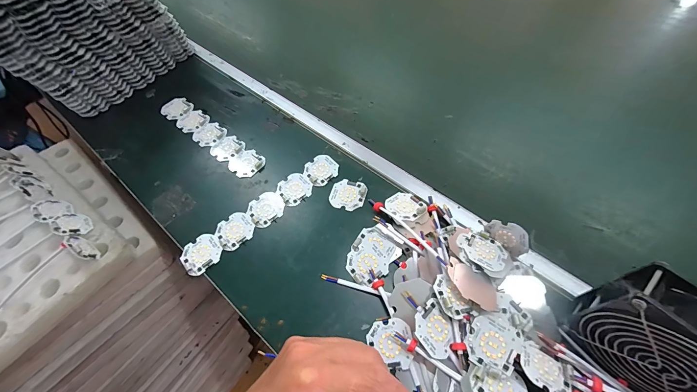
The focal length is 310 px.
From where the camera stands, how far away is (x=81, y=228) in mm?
457

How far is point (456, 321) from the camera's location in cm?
30.4

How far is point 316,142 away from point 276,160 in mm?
68

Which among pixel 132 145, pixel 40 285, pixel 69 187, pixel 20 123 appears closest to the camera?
pixel 40 285

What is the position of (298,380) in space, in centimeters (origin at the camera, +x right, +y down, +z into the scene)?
(-2.6, 9.7, 16.2)

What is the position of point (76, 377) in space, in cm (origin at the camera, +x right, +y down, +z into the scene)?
(-45.4, 30.4, 51.5)

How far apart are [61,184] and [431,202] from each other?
63.7 cm

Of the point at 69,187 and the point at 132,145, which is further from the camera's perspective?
the point at 69,187

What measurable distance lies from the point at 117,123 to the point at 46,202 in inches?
6.34

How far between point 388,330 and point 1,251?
56.9 centimetres

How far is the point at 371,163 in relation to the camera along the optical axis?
449mm

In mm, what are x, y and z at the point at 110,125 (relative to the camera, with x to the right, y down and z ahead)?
(-412, -123, 532)

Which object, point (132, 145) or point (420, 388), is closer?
point (420, 388)

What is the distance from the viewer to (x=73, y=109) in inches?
19.84

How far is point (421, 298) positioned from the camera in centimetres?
31.8

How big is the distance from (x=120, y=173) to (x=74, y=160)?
24.0 centimetres

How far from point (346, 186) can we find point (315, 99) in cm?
19.6

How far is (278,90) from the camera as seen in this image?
56.1cm

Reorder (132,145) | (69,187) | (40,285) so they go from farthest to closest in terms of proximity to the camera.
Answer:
(69,187) → (132,145) → (40,285)

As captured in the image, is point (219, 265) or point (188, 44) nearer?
point (219, 265)

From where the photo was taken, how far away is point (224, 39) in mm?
637

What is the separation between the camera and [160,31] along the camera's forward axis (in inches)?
21.46

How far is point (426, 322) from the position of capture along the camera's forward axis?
0.297 m
